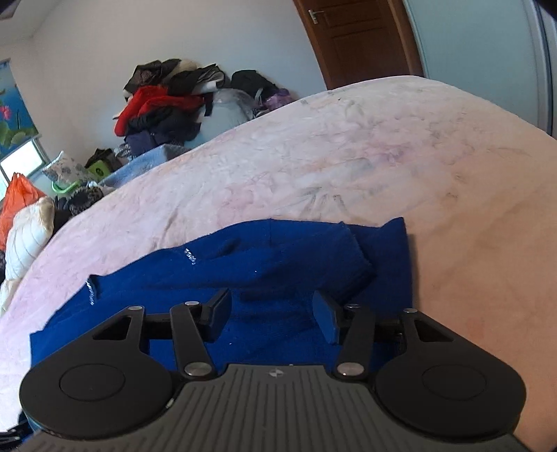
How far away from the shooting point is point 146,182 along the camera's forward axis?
0.545 metres

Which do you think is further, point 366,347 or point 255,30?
point 255,30

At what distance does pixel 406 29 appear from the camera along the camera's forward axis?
815mm

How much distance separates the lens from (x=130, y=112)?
1.481 meters

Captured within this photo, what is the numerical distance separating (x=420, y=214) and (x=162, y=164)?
0.616 m

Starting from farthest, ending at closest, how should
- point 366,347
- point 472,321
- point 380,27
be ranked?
point 380,27, point 472,321, point 366,347

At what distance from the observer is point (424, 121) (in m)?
0.273

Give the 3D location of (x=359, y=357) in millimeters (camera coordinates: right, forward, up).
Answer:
(23, 62, -34)

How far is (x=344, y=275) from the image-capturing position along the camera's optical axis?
0.136 metres

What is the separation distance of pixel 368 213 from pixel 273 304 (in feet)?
0.349

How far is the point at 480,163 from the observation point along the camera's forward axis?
0.587 ft

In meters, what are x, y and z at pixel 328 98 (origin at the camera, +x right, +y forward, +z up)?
(0.110, 0.484, 0.280)

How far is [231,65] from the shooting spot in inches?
73.83

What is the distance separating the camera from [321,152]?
308mm

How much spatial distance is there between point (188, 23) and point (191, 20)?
0.044 metres

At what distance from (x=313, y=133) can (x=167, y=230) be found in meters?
0.250

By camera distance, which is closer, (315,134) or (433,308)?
(433,308)

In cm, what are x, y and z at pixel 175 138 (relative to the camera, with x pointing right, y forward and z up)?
(-67.8, 158.7, 63.8)

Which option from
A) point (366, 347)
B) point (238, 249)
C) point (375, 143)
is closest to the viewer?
point (366, 347)

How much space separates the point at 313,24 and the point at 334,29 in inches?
7.28

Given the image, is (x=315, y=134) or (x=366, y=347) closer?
(x=366, y=347)

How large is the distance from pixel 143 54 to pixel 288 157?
2.422m

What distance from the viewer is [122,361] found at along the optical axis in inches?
2.11
